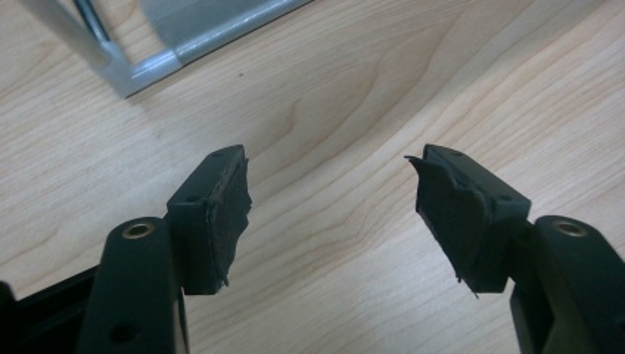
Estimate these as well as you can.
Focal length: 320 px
**Report the depth value at the surface at (x=519, y=126). (in centimetres)**
about 17.1 centimeters

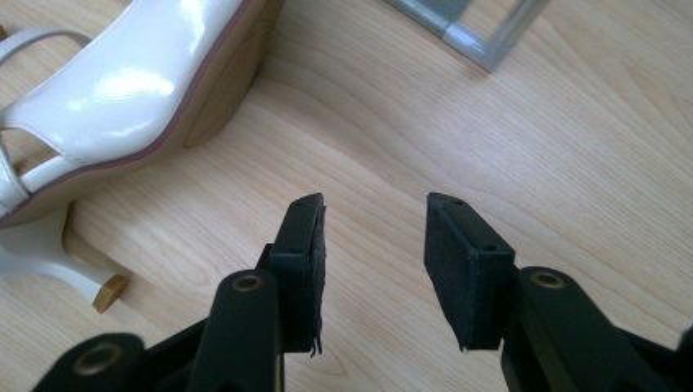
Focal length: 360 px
**Report the depth value at the surface at (x=494, y=218). (in centimetres)**
about 19.8 centimeters

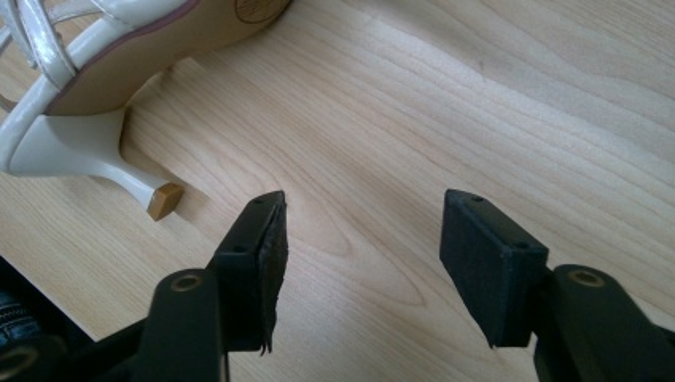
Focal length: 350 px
**Report the depth value at the surface at (x=575, y=268). (in centimetres)**
about 6.9 centimeters

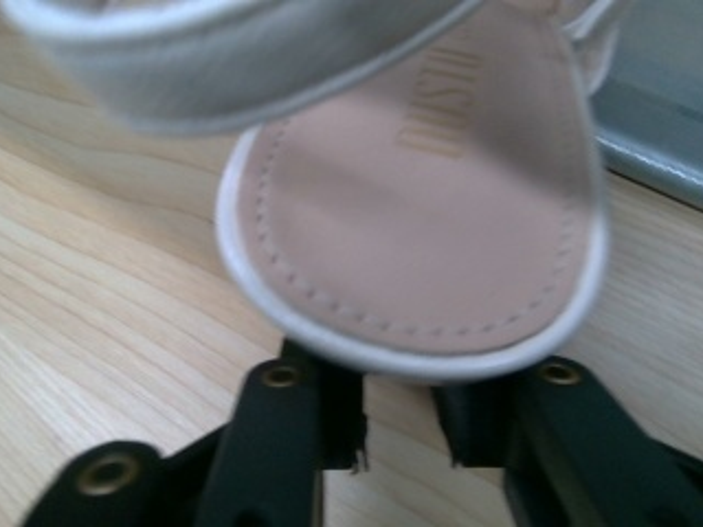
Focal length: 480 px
**Report the depth value at the surface at (x=36, y=55). (in centimetres)**
about 18.2 centimeters

